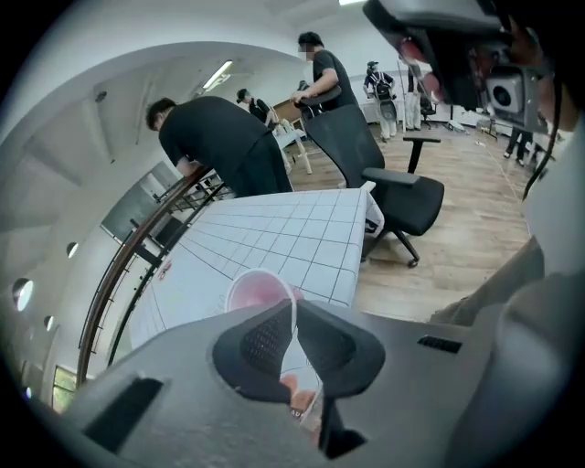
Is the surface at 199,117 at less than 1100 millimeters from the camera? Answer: Yes
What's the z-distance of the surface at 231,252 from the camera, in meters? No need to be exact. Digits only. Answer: 0.46
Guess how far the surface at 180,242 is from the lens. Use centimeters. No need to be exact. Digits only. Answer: 72
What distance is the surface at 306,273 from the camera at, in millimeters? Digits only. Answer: 310
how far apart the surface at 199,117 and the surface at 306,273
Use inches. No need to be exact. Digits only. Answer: 37
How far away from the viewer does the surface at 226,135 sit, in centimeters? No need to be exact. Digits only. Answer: 64
